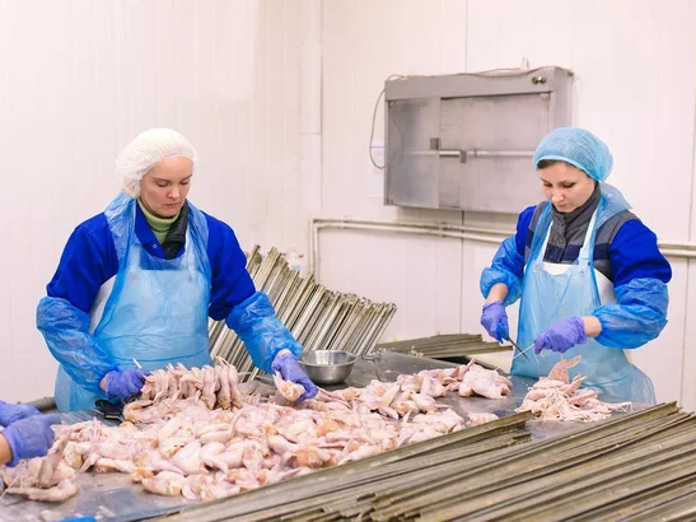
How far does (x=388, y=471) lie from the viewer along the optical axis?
242cm

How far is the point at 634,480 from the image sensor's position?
2346 mm

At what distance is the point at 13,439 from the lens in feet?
7.23

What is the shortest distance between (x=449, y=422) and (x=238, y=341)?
240 cm

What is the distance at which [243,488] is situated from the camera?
2.45 m

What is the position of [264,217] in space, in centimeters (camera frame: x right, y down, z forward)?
(-67, -35, 658)

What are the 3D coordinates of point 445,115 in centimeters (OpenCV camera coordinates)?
(67, -99, 562)

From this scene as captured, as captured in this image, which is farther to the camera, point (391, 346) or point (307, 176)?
point (307, 176)

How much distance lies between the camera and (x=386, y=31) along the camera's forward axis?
618 cm

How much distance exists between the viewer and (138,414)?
3.06 m

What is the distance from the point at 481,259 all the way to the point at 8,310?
3.09 metres

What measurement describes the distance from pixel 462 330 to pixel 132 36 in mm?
3036

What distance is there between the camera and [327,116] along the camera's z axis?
22.0 feet

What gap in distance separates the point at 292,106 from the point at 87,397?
147 inches

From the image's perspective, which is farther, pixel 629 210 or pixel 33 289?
pixel 33 289

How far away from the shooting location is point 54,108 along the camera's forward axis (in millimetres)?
5131

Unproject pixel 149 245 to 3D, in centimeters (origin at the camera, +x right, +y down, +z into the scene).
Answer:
(-83, -7, 347)

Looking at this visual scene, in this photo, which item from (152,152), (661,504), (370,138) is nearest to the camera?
(661,504)

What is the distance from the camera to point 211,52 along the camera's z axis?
238 inches

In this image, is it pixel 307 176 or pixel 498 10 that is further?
pixel 307 176

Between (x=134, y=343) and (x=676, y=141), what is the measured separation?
319 centimetres

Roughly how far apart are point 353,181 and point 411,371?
9.50ft

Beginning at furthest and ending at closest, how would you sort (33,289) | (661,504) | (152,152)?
(33,289)
(152,152)
(661,504)
